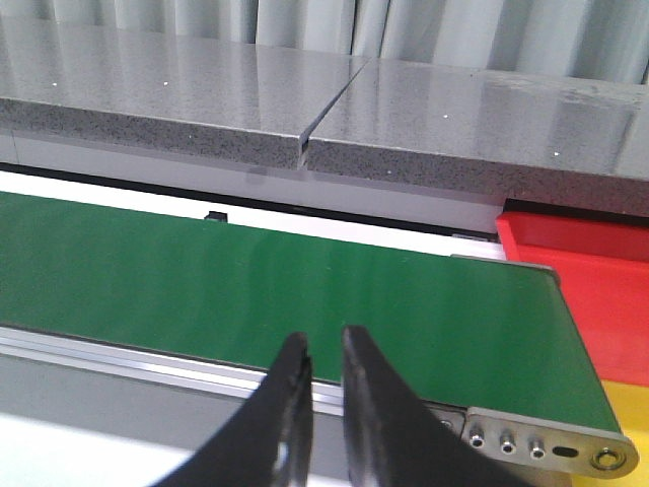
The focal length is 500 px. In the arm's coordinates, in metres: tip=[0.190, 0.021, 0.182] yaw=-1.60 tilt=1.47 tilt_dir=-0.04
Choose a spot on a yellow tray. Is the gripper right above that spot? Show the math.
Yellow tray: at (635, 406)
Going straight down, the gripper lands: below the picture
Offset right in the picture ≈ 0.212 m
Offset up in the picture ≈ 0.156 m
Picture right, in the arm's axes = (cos(yaw), sin(yaw)) = (cos(-1.60), sin(-1.60)) = (-0.029, -1.000)
Picture up, in the arm's axes = (-sin(yaw), cos(yaw)) = (1.000, -0.029)
Move = offset right * picture right + offset up * picture up = 0.212 * (-0.029, -1.000) + 0.156 * (1.000, -0.029) = (0.150, -0.217) m
Target = tip + move = (0.190, 0.021) + (0.150, -0.217) = (0.340, -0.196) m
Length of the move = sqrt(0.150^2 + (-0.217)^2) = 0.264 m
Lined up (within 0.02 m)? 0.264 >= 0.02, so no
